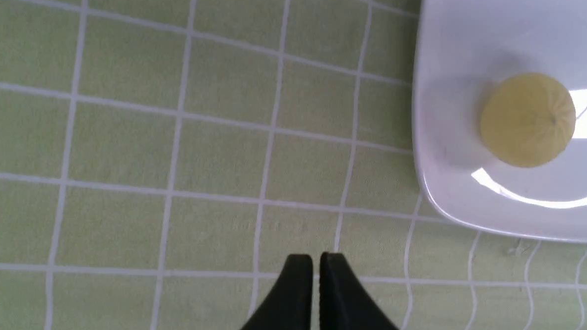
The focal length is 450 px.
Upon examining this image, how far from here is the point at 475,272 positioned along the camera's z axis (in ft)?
0.94

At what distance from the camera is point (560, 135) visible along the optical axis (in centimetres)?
25.4

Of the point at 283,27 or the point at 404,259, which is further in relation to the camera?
the point at 404,259

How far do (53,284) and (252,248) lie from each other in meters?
0.10

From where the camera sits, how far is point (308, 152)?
24.9 centimetres

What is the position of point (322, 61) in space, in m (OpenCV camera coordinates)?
(0.016, -0.058, 0.250)

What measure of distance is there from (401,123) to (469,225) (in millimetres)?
75

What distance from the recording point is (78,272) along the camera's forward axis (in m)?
0.21

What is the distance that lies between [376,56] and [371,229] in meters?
0.10

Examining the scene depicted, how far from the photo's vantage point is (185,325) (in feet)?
0.76

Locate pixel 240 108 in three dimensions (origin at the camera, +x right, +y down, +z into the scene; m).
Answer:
(-0.028, -0.030, 0.236)

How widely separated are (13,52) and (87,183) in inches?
2.61

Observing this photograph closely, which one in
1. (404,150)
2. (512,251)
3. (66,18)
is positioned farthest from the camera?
(512,251)

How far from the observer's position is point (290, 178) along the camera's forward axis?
24.6 centimetres

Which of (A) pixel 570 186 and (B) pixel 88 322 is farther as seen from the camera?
(A) pixel 570 186

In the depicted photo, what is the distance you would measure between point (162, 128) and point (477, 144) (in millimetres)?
187

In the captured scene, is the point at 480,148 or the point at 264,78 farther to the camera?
the point at 480,148

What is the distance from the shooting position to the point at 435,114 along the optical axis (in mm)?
268

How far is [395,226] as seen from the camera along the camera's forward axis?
0.27 meters

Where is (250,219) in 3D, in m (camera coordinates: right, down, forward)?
(-0.023, 0.029, 0.240)

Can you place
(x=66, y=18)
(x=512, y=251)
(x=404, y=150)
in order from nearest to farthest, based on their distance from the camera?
1. (x=66, y=18)
2. (x=404, y=150)
3. (x=512, y=251)

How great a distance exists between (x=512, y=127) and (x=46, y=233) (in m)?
0.25

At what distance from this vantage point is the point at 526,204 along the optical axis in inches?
11.54
